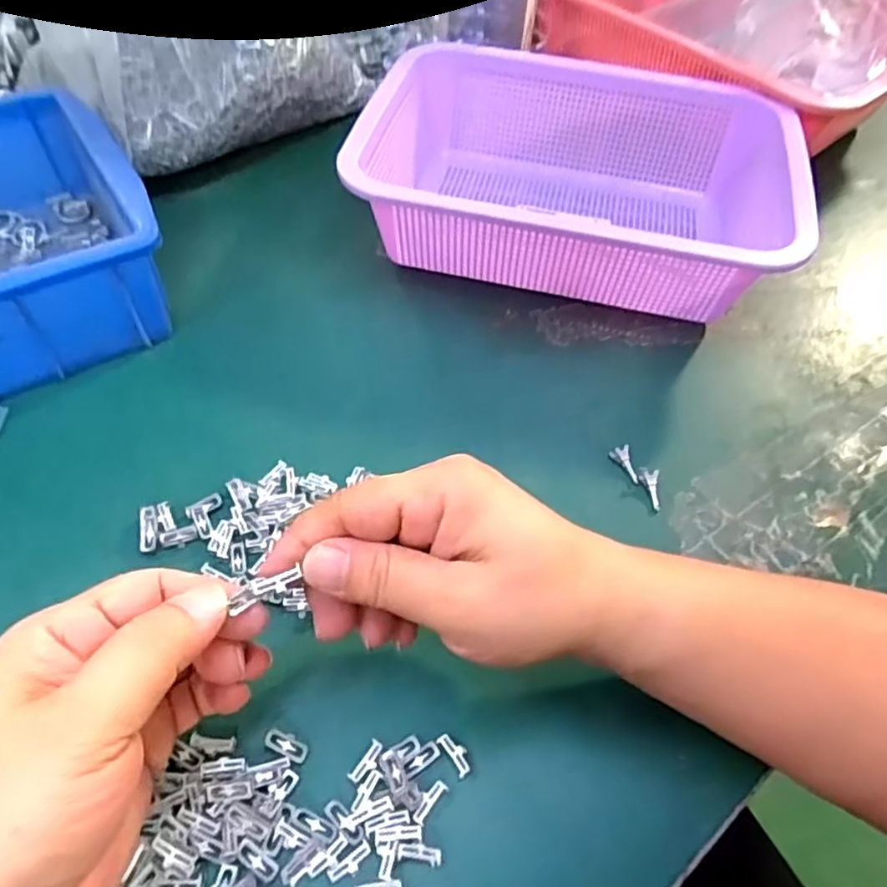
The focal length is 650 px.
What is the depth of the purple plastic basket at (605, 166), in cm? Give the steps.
Opposite edges: (341, 144), (818, 237)
Real size ≈ 31.6 cm
Size in pixels = √((818 − 341)² + (237 − 144)²) = 486 px
Depth = focal length × real size / size in pixels = 650 × 31.6 / 486 = 42.3 cm
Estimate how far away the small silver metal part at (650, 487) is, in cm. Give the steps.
Opposite edges: (654, 469), (656, 512)
Real size ≈ 2.2 cm
Size in pixels = √((656 − 654)² + (512 − 469)²) = 43 px
Depth = focal length × real size / size in pixels = 650 × 2.2 / 43 = 33.3 cm
